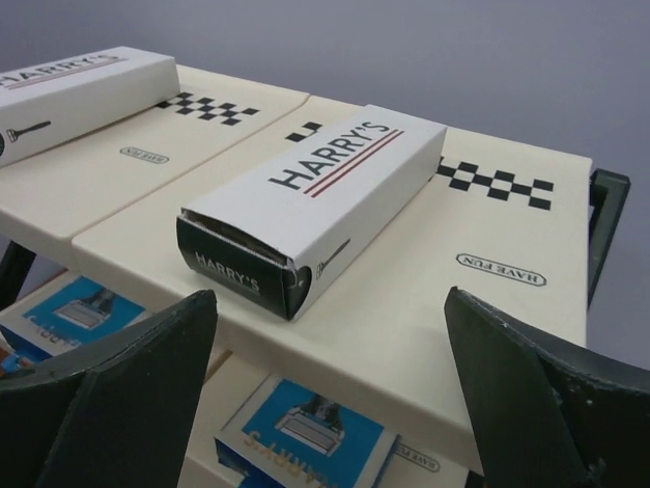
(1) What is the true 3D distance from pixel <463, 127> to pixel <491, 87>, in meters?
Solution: Approx. 0.041 metres.
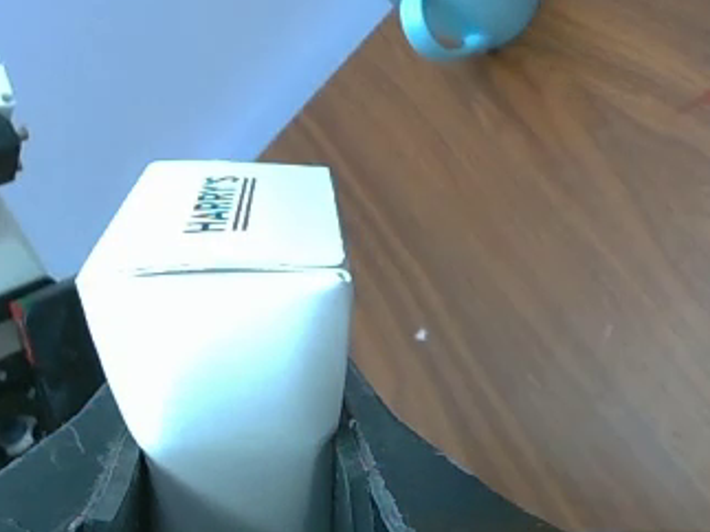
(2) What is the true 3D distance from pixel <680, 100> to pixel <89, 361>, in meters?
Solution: Approx. 0.340 metres.
